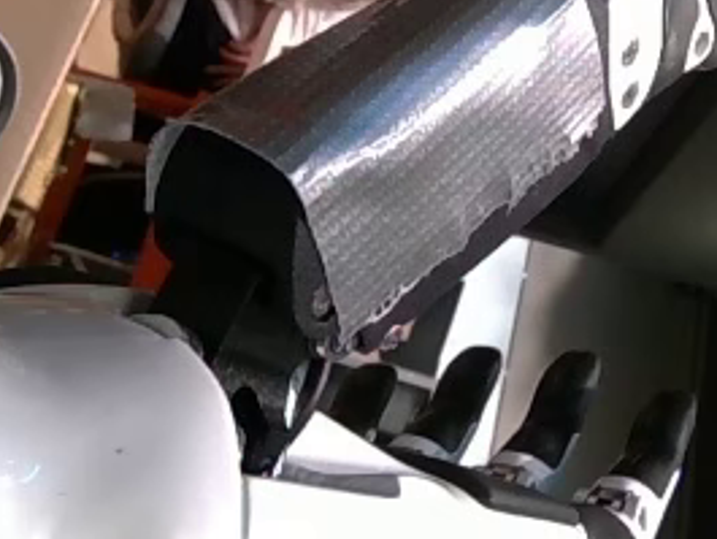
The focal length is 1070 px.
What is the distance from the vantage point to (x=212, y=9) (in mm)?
2438

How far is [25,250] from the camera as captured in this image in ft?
5.430

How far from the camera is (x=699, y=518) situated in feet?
18.266

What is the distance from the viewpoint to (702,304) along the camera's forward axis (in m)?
5.918

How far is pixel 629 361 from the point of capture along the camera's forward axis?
593.3 centimetres

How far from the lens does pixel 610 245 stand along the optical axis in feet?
19.327

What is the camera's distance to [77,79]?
1.556 meters

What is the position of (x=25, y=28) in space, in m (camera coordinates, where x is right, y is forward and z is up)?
(-0.156, 0.508, 0.114)

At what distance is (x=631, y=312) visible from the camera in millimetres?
5970

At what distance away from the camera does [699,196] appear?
5.331 meters
